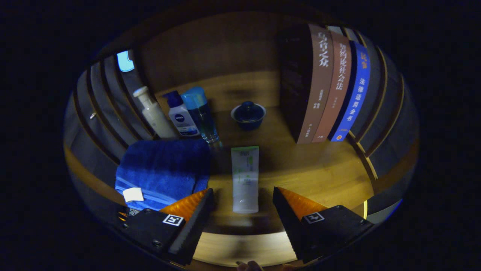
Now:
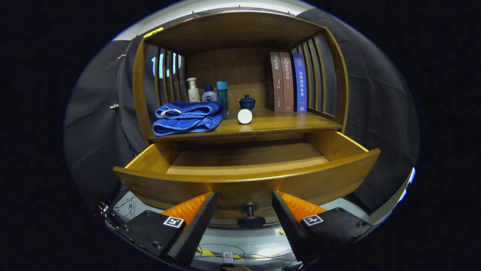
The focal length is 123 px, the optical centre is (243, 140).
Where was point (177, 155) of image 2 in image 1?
hidden
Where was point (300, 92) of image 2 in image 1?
[348, 115]
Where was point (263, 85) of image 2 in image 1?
[276, 75]
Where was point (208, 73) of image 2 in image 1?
[176, 61]
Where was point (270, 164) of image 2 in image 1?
hidden
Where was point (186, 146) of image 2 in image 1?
hidden
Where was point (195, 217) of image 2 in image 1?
on the gripper
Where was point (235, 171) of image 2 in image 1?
hidden
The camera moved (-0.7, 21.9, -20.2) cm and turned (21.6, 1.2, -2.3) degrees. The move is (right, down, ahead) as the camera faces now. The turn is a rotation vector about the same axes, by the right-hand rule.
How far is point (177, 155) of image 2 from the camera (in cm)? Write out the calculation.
Same point in image 1: hidden, so can't triangulate
Depth by eye ≈ 38.2 cm
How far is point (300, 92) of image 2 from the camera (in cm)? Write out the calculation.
Same point in image 1: (348, 115)
Lens distortion: too large to triangulate
Depth by eye ≈ 38.0 cm
